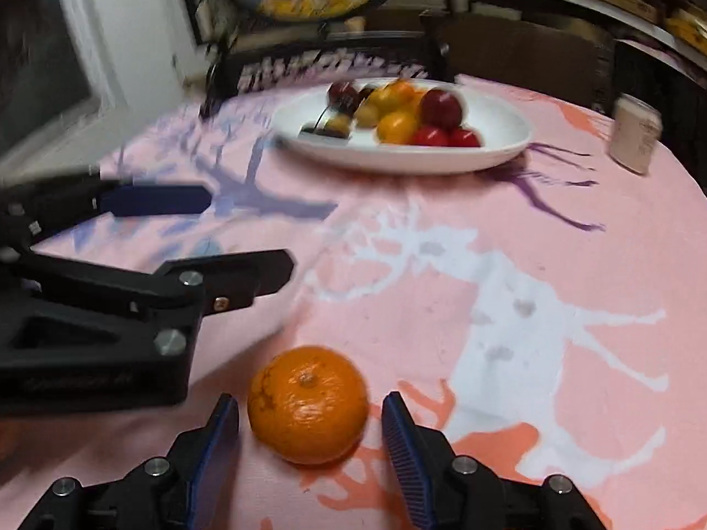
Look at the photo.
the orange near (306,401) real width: 42 mm.
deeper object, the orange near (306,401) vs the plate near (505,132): The plate.
